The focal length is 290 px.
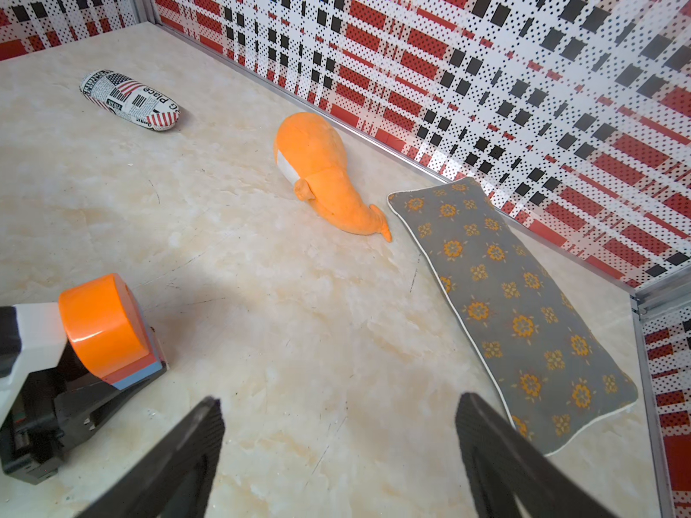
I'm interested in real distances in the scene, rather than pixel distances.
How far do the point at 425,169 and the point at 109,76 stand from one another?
1.909 feet

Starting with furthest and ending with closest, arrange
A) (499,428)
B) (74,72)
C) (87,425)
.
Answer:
(74,72), (87,425), (499,428)

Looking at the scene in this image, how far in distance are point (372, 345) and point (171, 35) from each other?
2.471 feet

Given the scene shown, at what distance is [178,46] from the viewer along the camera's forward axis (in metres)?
0.611

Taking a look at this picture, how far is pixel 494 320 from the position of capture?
0.373 meters

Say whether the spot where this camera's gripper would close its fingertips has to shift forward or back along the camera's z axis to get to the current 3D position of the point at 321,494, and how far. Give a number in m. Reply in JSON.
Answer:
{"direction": "forward", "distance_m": 0.177}

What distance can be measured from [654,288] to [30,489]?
0.870 meters

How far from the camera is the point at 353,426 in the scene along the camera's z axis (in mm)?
310

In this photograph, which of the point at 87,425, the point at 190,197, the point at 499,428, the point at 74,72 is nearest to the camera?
the point at 499,428

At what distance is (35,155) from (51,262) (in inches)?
7.19

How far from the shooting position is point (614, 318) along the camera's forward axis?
48.4 cm

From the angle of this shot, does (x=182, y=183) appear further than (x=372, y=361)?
Yes

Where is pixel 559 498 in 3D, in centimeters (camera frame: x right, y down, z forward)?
(4.2, 4.4, 5.9)

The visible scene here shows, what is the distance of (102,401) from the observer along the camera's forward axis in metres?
0.219

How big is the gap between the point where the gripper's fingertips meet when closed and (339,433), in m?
0.239

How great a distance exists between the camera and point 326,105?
2.121 feet

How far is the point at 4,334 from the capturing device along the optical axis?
158 millimetres

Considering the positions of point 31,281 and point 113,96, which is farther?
point 113,96

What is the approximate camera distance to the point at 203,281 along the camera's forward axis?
0.352 meters

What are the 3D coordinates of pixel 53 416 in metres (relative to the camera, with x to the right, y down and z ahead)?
(-0.207, 0.104, 0.200)

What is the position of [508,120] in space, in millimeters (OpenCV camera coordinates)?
(279, -223, 507)

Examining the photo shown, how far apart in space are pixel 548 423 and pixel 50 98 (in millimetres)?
816

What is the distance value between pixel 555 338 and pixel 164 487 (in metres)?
0.414

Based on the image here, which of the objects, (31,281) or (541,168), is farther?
(541,168)

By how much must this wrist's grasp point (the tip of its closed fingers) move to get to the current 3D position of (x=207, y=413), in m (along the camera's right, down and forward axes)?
(-0.039, -0.006, -0.009)

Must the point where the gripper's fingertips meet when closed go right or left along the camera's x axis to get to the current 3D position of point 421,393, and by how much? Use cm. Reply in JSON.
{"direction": "right", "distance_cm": 9.1}

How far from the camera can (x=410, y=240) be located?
0.470m
